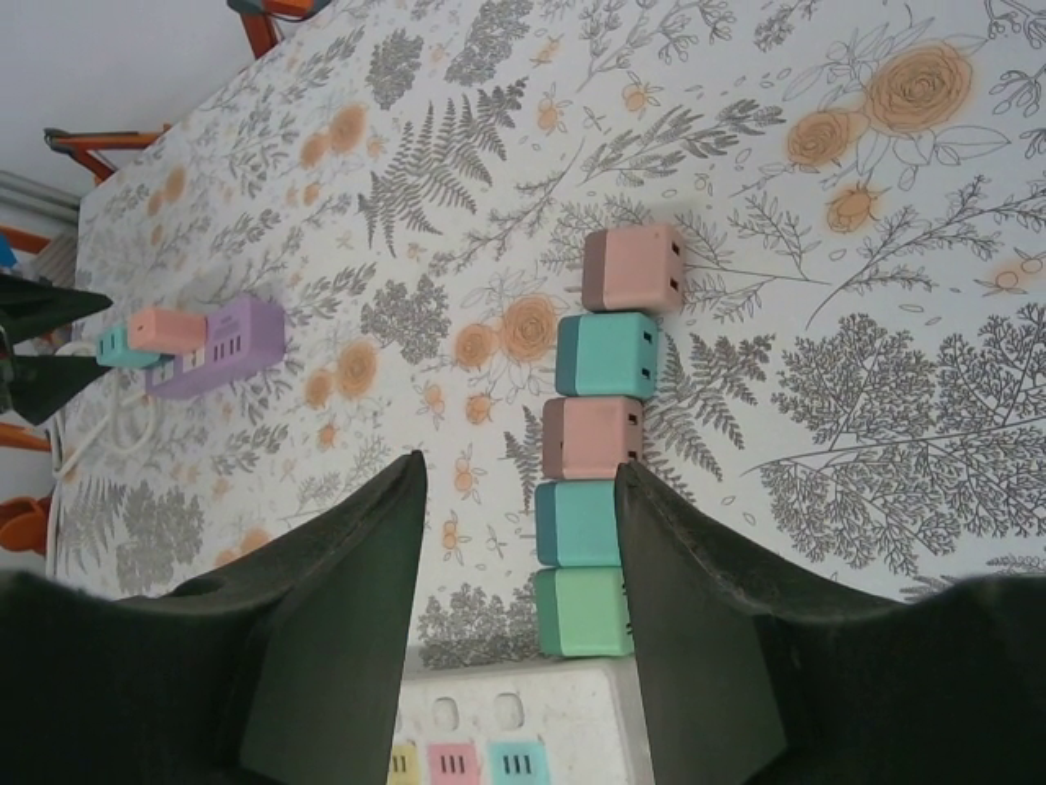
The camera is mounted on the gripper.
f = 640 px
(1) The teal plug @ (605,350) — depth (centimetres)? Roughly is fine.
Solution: 31 cm
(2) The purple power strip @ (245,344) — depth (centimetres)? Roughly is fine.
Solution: 48 cm
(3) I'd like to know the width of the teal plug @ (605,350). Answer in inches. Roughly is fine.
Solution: 2 in
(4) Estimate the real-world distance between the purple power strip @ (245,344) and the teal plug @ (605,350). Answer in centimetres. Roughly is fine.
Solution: 30 cm
